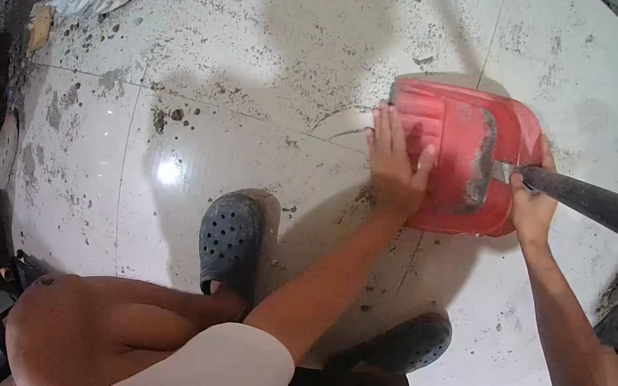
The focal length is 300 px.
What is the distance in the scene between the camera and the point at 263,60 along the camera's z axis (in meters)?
0.46

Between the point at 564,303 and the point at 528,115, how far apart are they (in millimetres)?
273

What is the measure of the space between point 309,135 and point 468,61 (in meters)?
0.30

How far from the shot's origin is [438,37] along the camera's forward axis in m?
0.41

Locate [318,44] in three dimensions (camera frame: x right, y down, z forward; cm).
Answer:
(0.7, -24.4, 44.5)

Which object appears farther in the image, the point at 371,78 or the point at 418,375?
the point at 418,375

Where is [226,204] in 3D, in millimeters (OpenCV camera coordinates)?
(-132, 18, 459)

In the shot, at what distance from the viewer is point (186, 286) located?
0.55m

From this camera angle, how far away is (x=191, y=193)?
1.684 ft

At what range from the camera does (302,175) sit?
1.594 feet

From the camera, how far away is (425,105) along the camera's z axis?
43.6 cm

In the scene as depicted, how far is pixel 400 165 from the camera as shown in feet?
1.33

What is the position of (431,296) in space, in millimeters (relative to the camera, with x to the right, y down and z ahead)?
(225, 196, 498)

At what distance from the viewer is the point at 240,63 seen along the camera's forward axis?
46.3cm

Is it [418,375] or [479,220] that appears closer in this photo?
[479,220]

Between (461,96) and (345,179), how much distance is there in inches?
9.42

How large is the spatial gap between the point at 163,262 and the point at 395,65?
575mm

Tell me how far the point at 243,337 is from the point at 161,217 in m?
0.39

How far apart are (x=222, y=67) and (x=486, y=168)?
492 millimetres

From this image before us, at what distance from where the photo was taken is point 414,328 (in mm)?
489
